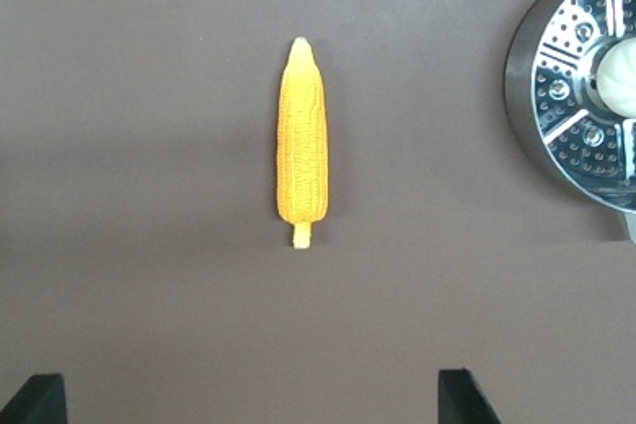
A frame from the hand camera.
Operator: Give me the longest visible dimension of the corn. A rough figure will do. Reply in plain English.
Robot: In real life, the corn is about 207 mm long.
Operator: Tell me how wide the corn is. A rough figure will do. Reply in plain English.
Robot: For the corn, the width is 47 mm.
